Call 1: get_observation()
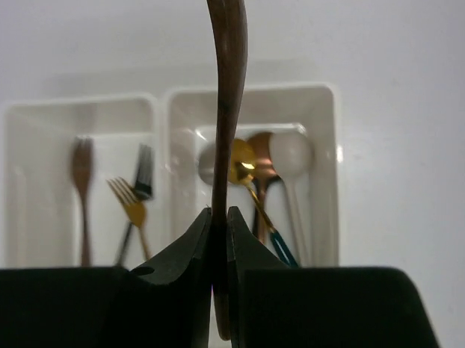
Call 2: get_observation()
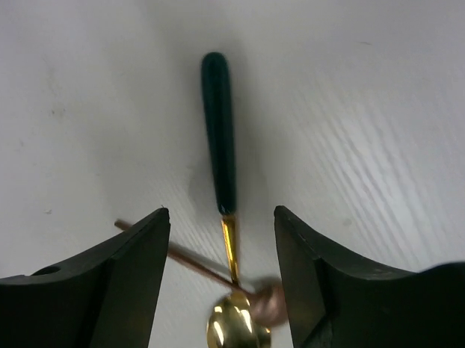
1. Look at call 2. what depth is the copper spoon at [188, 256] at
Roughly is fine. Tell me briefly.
19 cm from the camera.
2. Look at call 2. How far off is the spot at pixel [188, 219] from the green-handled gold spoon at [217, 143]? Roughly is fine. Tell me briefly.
About 5 cm, straight-line.
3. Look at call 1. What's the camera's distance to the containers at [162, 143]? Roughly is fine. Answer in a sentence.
Its depth is about 23 cm.
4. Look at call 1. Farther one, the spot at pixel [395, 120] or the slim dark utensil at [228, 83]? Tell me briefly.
Farther: the spot at pixel [395, 120]
